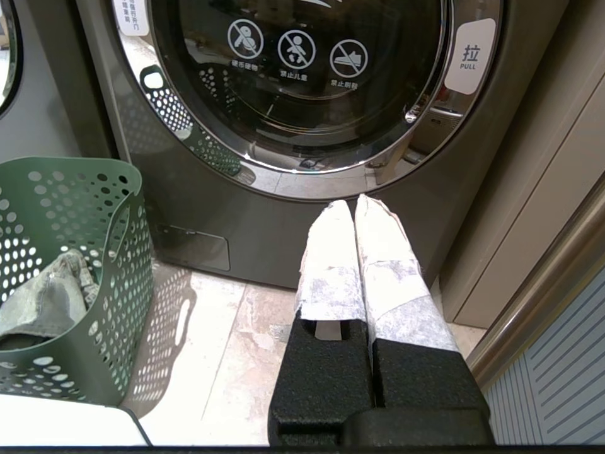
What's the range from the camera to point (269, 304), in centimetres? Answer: Estimated at 93.4cm.
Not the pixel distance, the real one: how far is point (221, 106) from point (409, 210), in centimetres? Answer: I get 37.1cm.
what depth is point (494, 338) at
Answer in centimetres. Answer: Point (494, 338) sits about 29.7cm away.
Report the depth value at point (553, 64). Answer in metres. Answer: Around 0.574m.
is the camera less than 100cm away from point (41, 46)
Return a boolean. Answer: true
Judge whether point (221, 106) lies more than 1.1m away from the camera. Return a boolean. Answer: false
